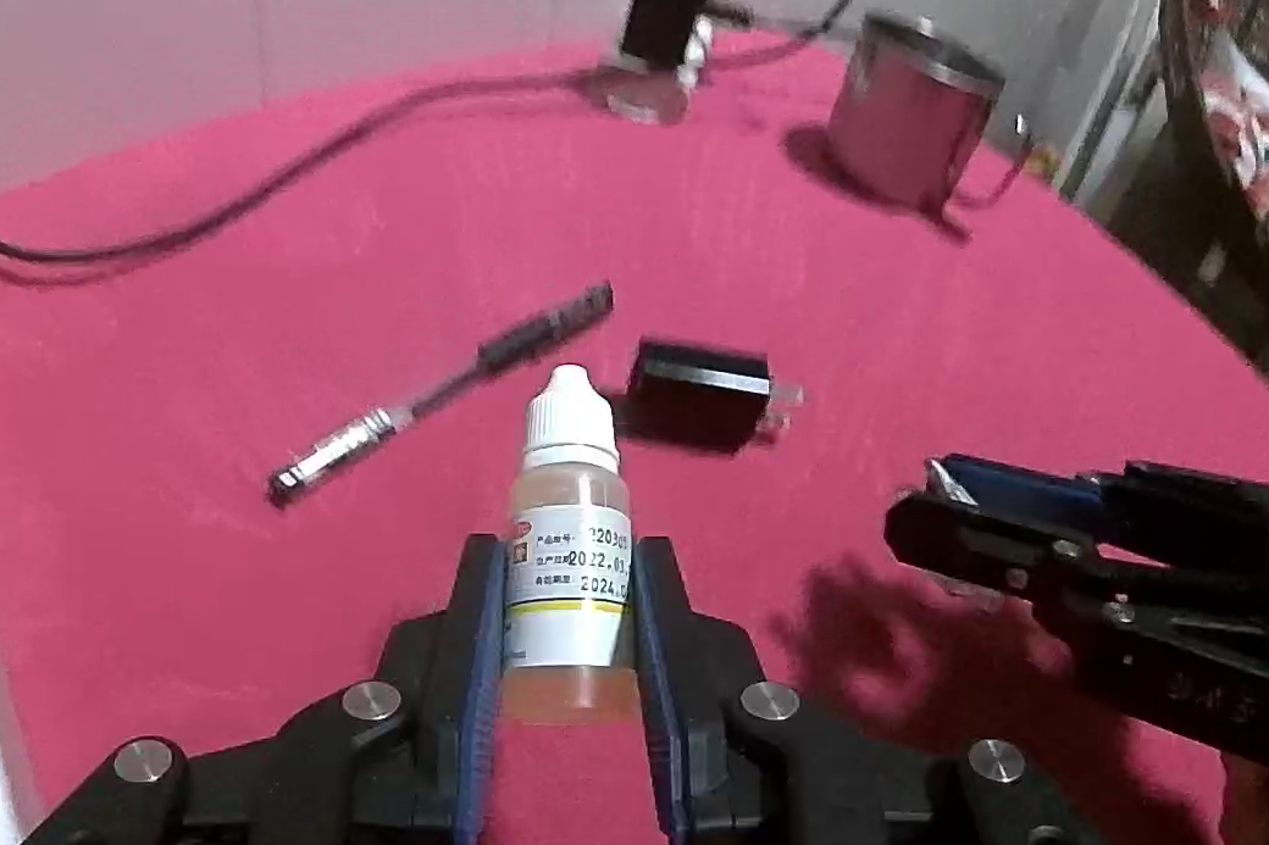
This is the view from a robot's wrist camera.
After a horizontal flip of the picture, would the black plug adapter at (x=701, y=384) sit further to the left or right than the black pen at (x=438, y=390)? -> left
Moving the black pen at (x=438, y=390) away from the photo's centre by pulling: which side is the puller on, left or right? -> left
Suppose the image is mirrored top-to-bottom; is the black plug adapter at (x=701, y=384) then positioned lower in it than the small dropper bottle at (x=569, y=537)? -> yes
